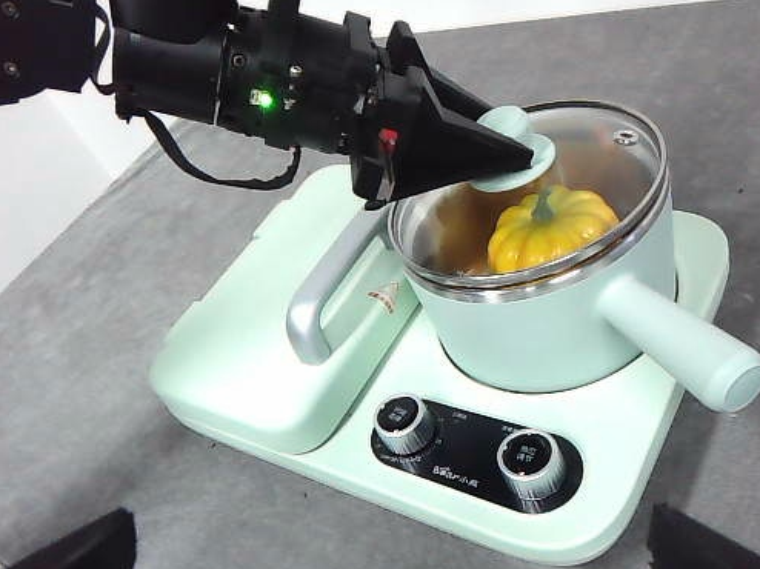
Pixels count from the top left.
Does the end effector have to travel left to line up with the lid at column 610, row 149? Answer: no
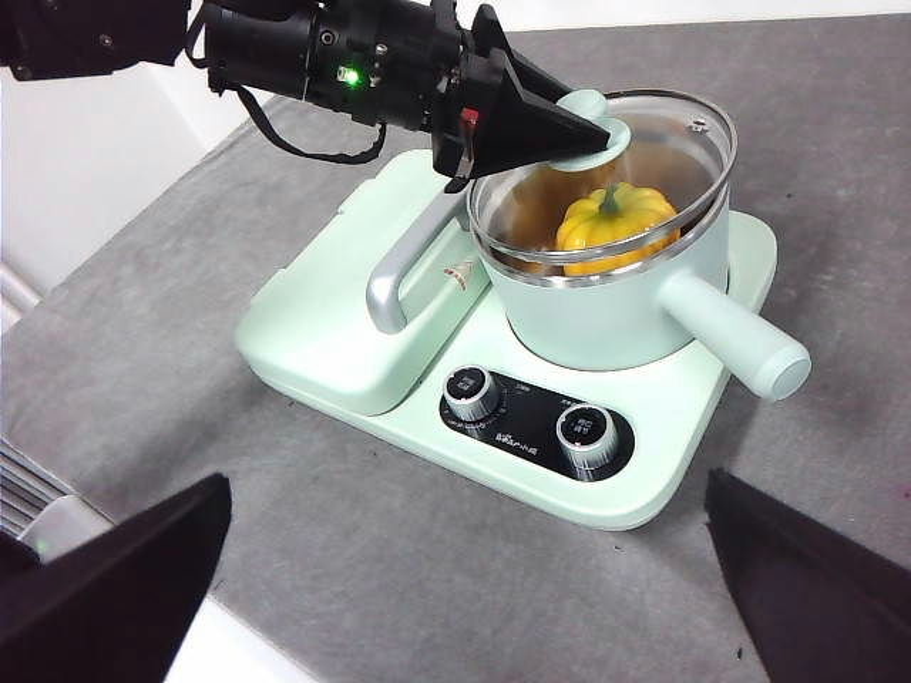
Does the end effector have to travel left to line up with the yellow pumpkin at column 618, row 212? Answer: no
